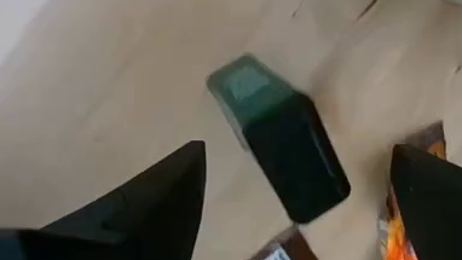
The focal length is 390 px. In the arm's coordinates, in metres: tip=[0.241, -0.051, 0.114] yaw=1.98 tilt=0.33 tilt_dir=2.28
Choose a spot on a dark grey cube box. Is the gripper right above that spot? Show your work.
Dark grey cube box: at (281, 145)
Going straight down, the gripper lands at: (237, 109)
Error right in the image: about 0.015 m
Error up in the image: about -0.014 m
Image right, in the arm's axes = (cos(yaw), sin(yaw)) = (cos(1.98), sin(1.98)) = (-0.398, 0.917)
Image up, in the arm's axes = (-sin(yaw), cos(yaw)) = (-0.917, -0.398)
Move = error right * image right + error up * image up = 0.015 * (-0.398, 0.917) + (-0.014) * (-0.917, -0.398) = (0.007, 0.019) m
New position = tip + move = (0.241, -0.051) + (0.007, 0.019) = (0.248, -0.032) m
Distance to move = sqrt(0.007^2 + 0.019^2) = 0.02025 m
Lined up (within 0.02 m)? 0.02025 >= 0.02, so no
